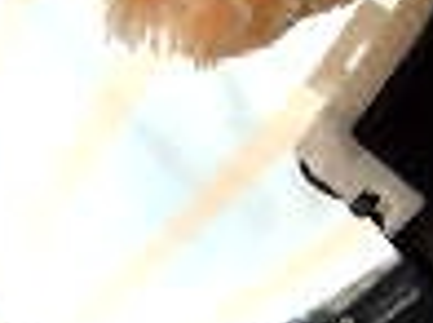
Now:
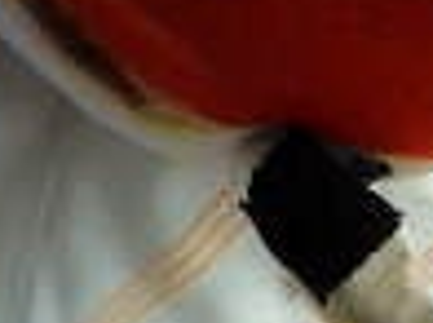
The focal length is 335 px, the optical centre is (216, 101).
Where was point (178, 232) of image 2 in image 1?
out of view
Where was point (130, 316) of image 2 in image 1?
out of view
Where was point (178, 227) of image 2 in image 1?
out of view
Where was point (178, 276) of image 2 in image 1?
out of view
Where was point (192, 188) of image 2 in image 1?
out of view
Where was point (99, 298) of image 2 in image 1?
out of view
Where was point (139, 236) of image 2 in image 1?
out of view
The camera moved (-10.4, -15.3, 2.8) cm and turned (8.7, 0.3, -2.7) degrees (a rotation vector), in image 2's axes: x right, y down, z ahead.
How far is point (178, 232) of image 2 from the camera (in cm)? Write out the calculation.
Same point in image 1: out of view, so can't triangulate
Depth ≈ 10.1 cm
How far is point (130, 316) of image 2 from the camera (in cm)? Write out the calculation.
Same point in image 1: out of view, so can't triangulate
Depth ≈ 11.4 cm
